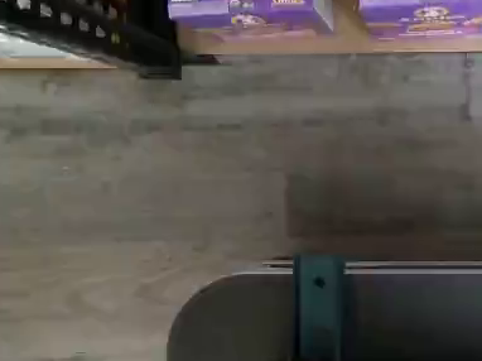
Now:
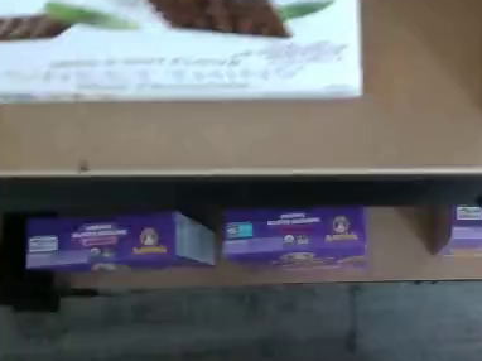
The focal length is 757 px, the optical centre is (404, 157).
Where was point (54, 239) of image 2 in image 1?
out of view
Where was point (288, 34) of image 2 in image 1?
out of view
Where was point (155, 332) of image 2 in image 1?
[275, 100]
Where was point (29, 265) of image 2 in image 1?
[171, 15]
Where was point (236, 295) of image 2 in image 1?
[351, 67]
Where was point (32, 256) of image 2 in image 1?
[173, 6]
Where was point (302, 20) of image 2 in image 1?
out of view
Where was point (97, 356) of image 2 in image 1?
[222, 121]
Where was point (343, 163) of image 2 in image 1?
out of view
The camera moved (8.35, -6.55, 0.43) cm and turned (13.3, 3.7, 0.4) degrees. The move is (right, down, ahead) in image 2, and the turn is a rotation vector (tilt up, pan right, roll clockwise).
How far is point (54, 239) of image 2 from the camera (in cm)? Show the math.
Match in image 1: out of view, so can't triangulate
Estimated depth ≈ 72.5 cm
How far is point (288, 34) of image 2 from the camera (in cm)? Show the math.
Match in image 1: out of view, so can't triangulate
Estimated depth ≈ 23.1 cm
